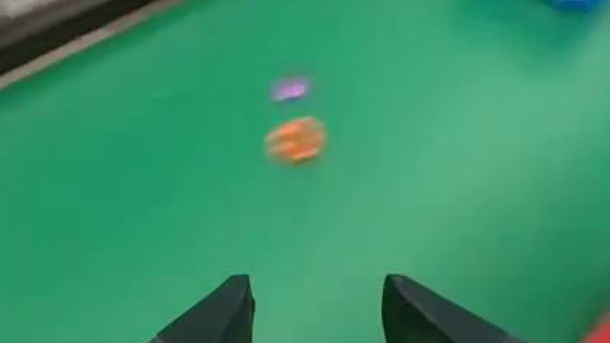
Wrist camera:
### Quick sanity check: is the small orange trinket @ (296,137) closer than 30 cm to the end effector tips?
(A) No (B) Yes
B

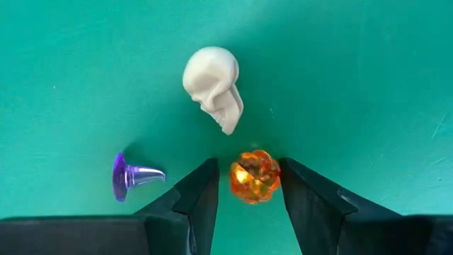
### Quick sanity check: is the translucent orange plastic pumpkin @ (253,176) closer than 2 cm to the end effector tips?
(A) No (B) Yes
B

